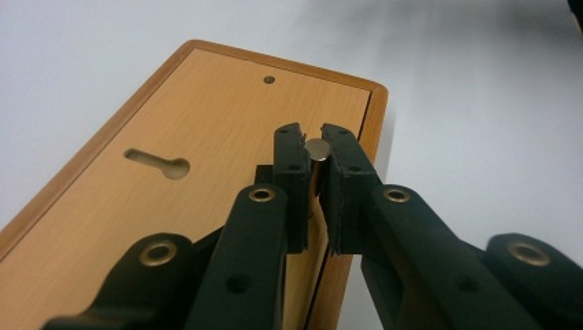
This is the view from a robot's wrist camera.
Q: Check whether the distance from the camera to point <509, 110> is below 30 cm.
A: Yes
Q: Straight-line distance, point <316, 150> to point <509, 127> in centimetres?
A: 14.8 cm
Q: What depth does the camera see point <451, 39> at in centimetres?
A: 23.0 cm
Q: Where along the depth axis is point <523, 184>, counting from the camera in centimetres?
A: 15.0 cm
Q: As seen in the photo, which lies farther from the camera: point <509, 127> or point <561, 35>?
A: Point <561, 35>
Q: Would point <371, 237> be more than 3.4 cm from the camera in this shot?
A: Yes
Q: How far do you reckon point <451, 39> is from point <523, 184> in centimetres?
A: 13.4 cm
